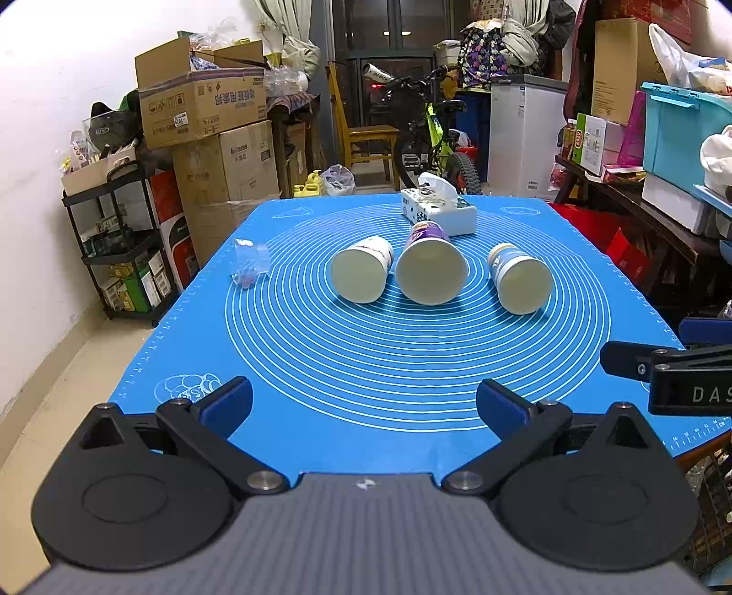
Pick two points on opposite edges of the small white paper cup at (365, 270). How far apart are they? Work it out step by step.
Actual size ≈ 6.8 cm
Edge pixels: (330, 270), (389, 270)
Apparent size = 389 - 330 = 59 px
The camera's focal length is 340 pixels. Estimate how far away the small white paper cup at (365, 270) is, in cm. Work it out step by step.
Distance = focal length * actual size / apparent size = 340 * 6.8 / 59 = 39.2 cm
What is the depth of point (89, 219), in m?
0.973
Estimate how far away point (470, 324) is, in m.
0.359
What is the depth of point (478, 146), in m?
2.126
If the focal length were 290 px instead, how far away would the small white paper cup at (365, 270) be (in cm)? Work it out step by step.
Distance = focal length * actual size / apparent size = 290 * 6.8 / 59 = 33.4 cm
